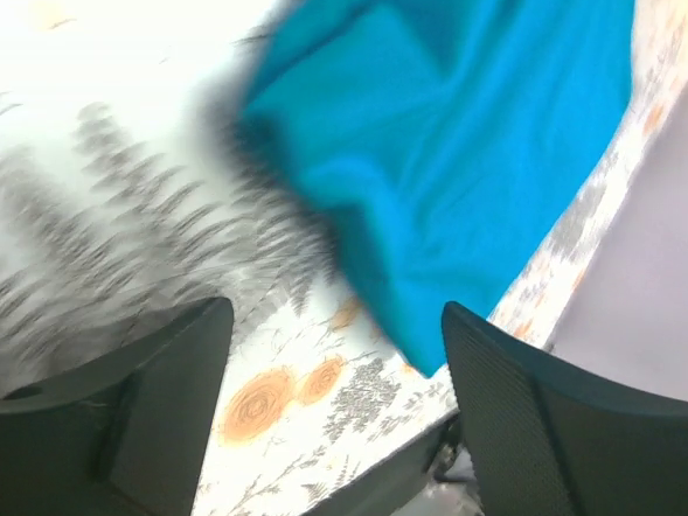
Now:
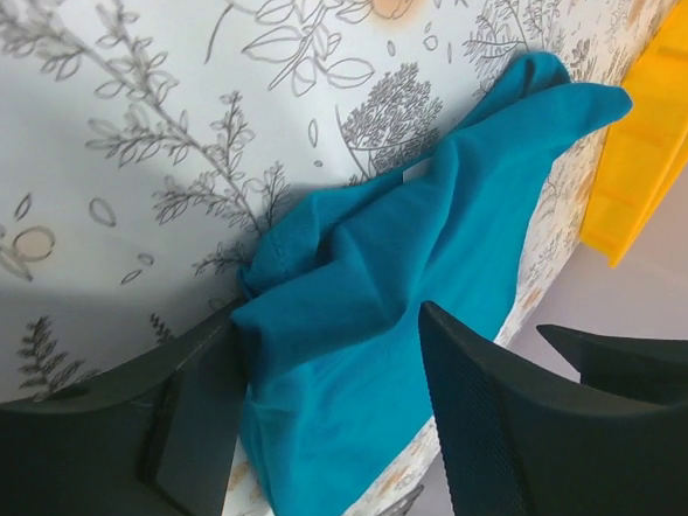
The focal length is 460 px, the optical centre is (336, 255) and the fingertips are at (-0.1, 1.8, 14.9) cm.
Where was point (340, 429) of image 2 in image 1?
[443, 246]
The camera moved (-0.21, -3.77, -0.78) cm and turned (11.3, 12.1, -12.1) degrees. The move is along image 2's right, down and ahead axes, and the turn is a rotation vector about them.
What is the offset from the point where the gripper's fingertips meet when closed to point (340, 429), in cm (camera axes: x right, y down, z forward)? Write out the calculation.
Same point in image 1: (443, 246)
Lens distortion: small
Corrected for the turn = (443, 246) rotated by (-11.3, -12.1, 12.1) degrees = (335, 349)
Shift in y = 349 - 429 = -80 px
Pixels from centre = 349 - 255 = 94 px
Depth = (focal length × move down - pixels from centre × move ahead) / shift = (460 × (-3.77) - 94 × (-0.78)) / (-80) = (-1734.2 - (-73.32)) / (-80) = -1660.88 / (-80) = 20.8 cm
Right of the camera = (x - centre x) × depth / focal length = (340 - 336) × 20.8 / 460 = 0.2 cm
Down from the camera = (y - centre y) × depth / focal length = (429 - 255) × 20.8 / 460 = 7.9 cm
Offset = (right, down, depth) - fingertips = (0.2, 7.9, 20.8) - (-0.1, 1.8, 14.9) = (0.3, 6.1, 5.9) cm
Between the fingers? no
